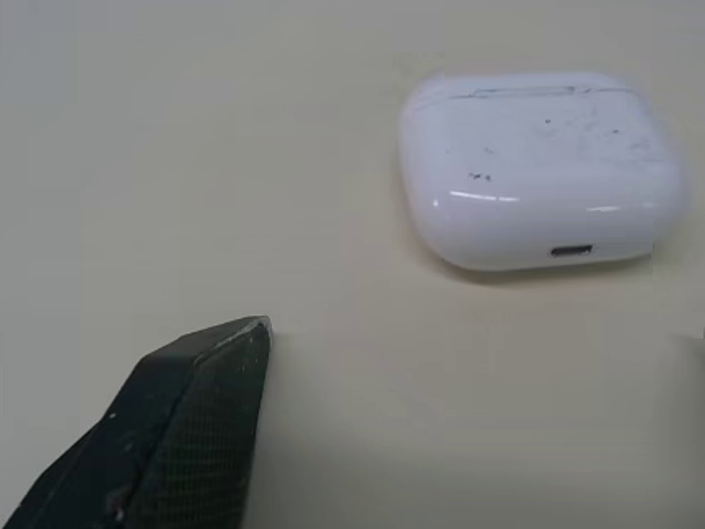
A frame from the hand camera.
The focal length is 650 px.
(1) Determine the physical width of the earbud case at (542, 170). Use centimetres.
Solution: 5
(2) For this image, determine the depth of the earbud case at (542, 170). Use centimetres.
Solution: 11
